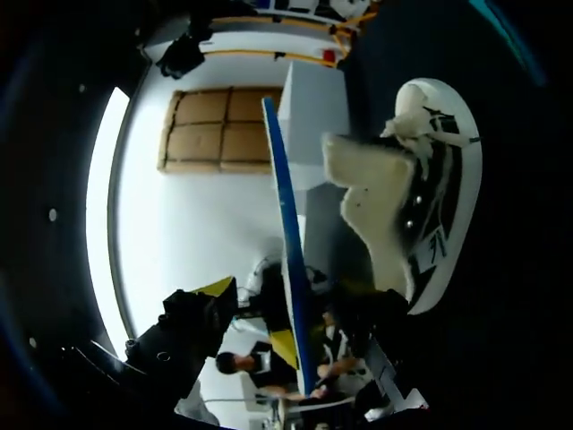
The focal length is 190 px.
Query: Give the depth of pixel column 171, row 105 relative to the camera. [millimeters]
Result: 1333 millimeters
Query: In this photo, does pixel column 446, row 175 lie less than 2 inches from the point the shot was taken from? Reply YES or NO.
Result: NO
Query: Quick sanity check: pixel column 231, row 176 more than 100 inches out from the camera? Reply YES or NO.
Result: NO
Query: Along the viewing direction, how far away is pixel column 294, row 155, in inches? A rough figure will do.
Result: 14 inches
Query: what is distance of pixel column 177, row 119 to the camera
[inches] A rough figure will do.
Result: 53 inches
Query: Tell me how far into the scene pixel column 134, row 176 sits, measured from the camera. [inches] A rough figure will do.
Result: 56 inches
